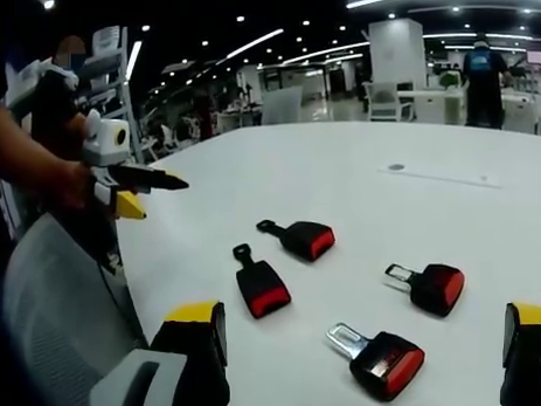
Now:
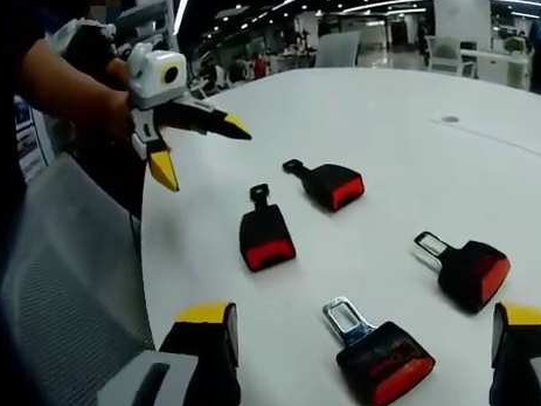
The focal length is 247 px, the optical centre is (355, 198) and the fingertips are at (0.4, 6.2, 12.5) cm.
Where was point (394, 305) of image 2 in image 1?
[380, 322]
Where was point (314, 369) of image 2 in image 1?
[331, 382]
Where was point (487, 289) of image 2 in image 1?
[450, 296]
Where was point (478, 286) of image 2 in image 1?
[442, 295]
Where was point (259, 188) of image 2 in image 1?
[241, 248]
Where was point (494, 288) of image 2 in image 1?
[456, 294]
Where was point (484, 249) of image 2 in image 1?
[441, 268]
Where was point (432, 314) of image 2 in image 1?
[411, 322]
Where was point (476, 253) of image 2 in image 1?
[435, 272]
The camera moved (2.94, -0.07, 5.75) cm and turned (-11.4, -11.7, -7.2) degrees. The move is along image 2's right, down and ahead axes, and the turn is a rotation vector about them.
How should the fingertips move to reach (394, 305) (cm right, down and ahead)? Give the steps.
In image 1: (380, 322)
Lens distortion: too large to triangulate
Depth by eye ≈ 18.5 cm
Right of the camera ≈ 3.2 cm
Down from the camera ≈ 8.7 cm
From the fingertips = (right, down, depth) - fingertips = (3.2, 8.7, 18.5) - (0.4, 6.2, 12.5) = (2.8, 2.5, 6.0) cm
Between the fingers? no
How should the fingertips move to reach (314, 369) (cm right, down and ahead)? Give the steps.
In image 1: (331, 382)
Lens distortion: too large to triangulate
Depth by eye ≈ 14.7 cm
Right of the camera ≈ -2.9 cm
Down from the camera ≈ 12.4 cm
From the fingertips = (right, down, depth) - fingertips = (-2.9, 12.4, 14.7) - (0.4, 6.2, 12.5) = (-3.3, 6.2, 2.2) cm
Between the fingers? no
